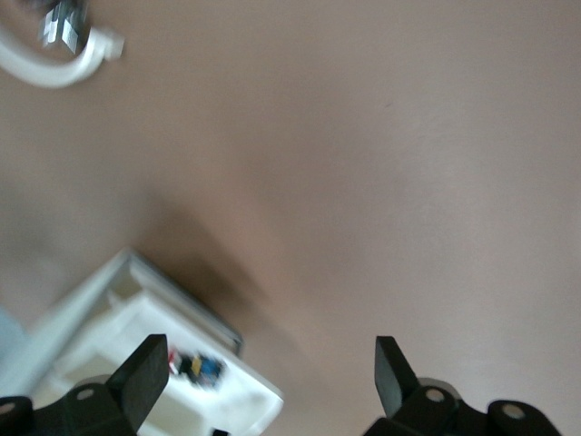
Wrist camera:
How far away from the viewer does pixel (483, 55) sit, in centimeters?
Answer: 34.5 cm or so.
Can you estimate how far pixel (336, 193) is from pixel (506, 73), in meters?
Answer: Somewhere around 0.225 m.
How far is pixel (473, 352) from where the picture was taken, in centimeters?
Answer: Its depth is about 61.4 cm.
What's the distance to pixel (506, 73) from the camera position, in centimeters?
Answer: Approximately 35.1 cm.
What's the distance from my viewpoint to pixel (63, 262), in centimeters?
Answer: It's roughly 63.8 cm from the lens.
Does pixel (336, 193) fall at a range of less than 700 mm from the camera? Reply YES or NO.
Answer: YES
